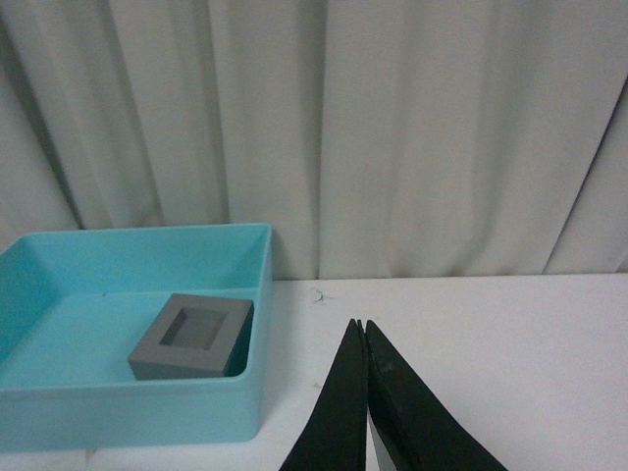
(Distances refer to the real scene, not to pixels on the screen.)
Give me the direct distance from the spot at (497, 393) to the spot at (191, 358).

30.8 centimetres

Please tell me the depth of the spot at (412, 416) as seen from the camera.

6.7 centimetres

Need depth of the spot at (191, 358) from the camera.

34.0 centimetres

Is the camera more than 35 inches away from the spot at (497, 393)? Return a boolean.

false

